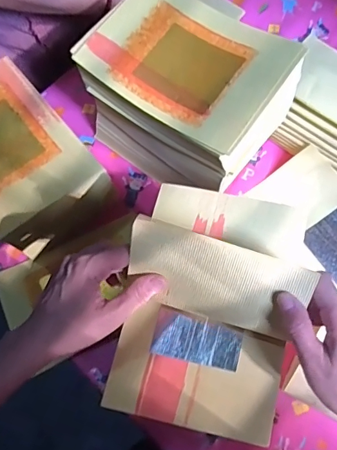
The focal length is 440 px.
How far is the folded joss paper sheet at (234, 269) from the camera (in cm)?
38.4
